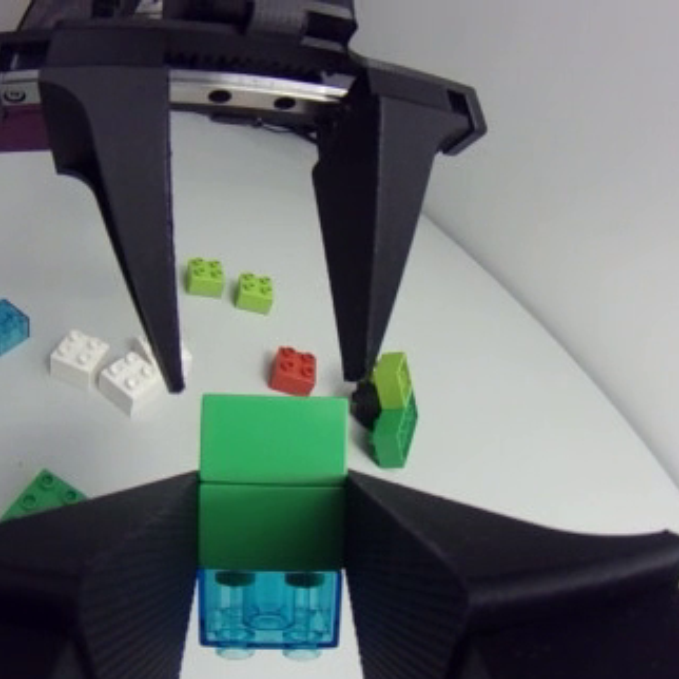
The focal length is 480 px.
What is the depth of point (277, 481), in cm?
9.8
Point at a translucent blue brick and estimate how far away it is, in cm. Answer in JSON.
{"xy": [266, 610], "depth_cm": 9.2}
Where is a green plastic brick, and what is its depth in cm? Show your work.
Pixel: (270, 435)
Opposite edges: (200, 438), (344, 441)
Size in pixels = √((344 − 200)² + (441 − 438)²) = 144 px
Actual size ≈ 3.0 cm
Distance = focal length × actual size / size in pixels = 480 × 3.0 / 144 = 10.0 cm
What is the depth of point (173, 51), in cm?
10.6
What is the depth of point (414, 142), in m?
0.115
